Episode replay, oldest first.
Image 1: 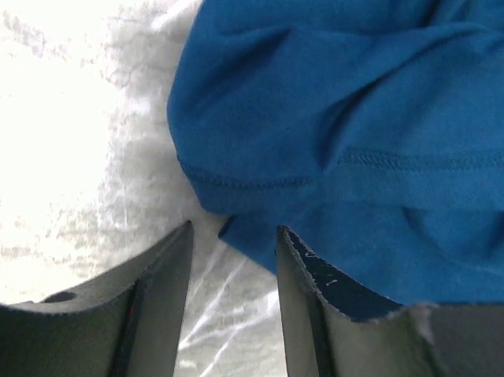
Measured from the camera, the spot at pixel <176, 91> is 4in away.
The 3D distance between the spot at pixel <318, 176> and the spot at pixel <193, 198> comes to 2in.
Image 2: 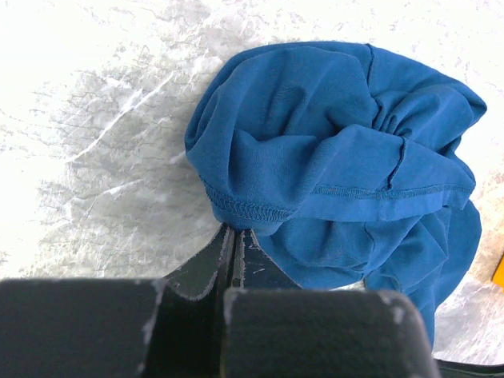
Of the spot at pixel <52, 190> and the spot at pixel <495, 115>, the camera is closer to the spot at pixel <52, 190>.
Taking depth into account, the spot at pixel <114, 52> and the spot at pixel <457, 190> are 13in apart.
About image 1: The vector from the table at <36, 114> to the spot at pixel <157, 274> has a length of 3in.
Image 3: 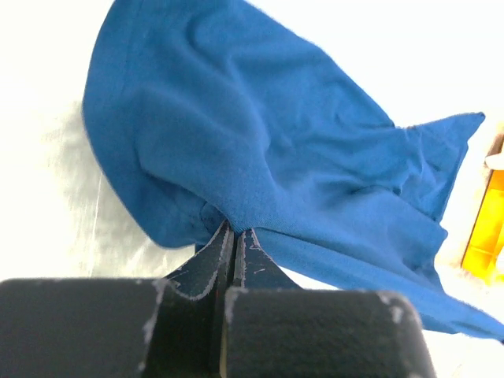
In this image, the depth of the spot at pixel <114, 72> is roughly 9in.
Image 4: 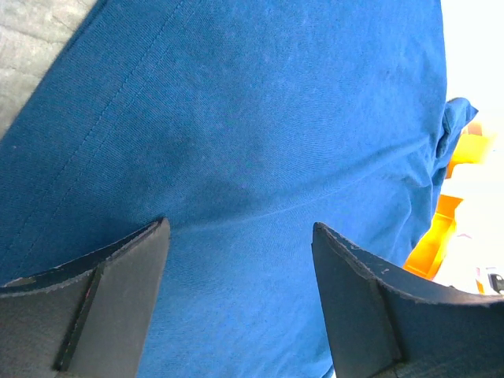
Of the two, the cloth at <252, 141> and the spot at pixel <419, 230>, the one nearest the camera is the cloth at <252, 141>.
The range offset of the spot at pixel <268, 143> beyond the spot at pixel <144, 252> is 3in.
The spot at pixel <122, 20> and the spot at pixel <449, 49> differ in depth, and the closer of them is the spot at pixel <122, 20>.
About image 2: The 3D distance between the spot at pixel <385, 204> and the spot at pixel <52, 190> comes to 10in.
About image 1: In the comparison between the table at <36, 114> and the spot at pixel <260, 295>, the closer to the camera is the table at <36, 114>.
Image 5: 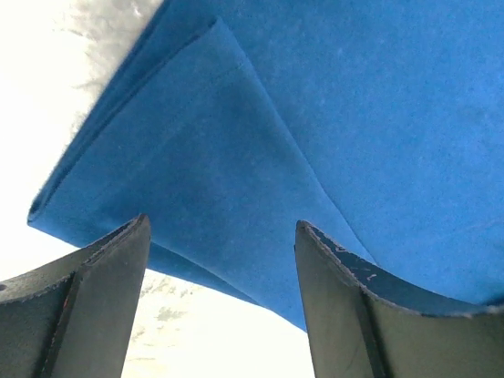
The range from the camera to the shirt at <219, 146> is 7in.
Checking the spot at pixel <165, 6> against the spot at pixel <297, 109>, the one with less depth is the spot at pixel <165, 6>.
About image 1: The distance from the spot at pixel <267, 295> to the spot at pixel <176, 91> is 4in.
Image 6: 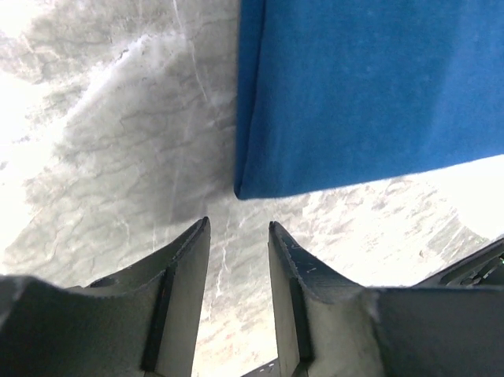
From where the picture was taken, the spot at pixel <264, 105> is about 5in away.
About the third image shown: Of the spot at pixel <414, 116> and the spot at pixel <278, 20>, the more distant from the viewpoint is the spot at pixel <414, 116>.
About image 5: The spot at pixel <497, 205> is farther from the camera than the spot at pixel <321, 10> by 5in.
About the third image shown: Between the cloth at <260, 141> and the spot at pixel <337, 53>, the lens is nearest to the cloth at <260, 141>.
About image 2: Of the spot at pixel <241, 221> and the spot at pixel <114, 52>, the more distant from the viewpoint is the spot at pixel <114, 52>.
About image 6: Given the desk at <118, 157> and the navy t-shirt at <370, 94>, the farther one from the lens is the navy t-shirt.
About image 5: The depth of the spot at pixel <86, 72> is 6in.
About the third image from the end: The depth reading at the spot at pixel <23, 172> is 4in.
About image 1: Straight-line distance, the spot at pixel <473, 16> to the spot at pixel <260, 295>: 6in.
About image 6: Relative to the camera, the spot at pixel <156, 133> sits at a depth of 5in.
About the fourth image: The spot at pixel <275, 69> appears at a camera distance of 7in.
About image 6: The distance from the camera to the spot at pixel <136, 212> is 6in.
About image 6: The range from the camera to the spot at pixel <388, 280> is 13in.
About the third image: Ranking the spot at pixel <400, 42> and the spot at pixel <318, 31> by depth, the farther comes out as the spot at pixel <400, 42>.
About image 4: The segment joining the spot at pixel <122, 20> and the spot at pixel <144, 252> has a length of 3in.
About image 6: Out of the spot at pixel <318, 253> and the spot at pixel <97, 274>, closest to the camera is the spot at pixel <97, 274>.
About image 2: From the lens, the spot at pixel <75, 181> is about 7in away.
